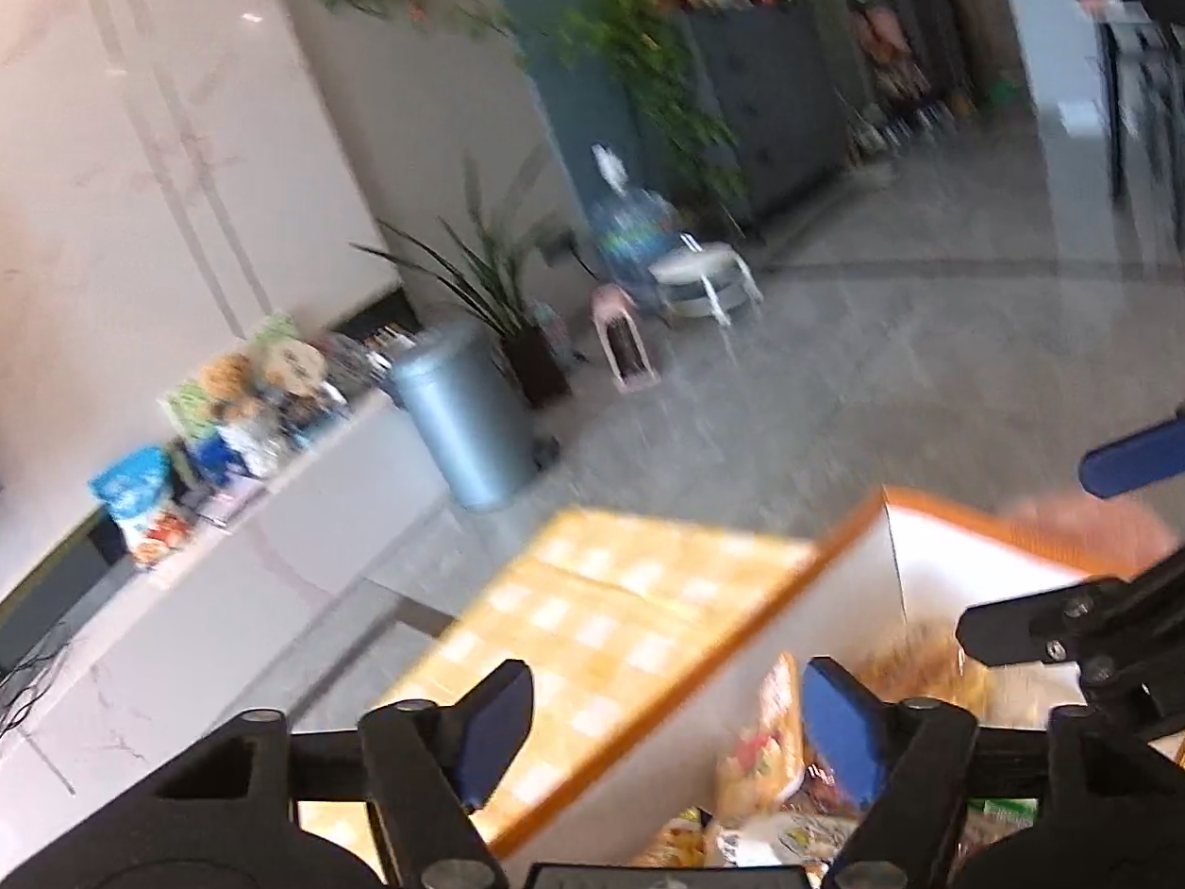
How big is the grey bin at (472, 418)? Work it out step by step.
Physical span ≈ 43.0 cm
Edges: (423, 333), (511, 497)
Span in the image = √((511 - 423)² + (497 - 333)²) = 186 px
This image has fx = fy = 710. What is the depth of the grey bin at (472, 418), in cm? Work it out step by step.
Depth = focal length · physical span / span in the image = 710 · 43.0 / 186 = 164.1 cm
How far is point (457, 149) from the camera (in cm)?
186.1
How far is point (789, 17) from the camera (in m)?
2.56
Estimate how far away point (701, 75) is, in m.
2.20
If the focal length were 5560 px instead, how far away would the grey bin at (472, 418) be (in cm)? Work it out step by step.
Depth = focal length · physical span / span in the image = 5560 · 43.0 / 186 = 1285.4 cm
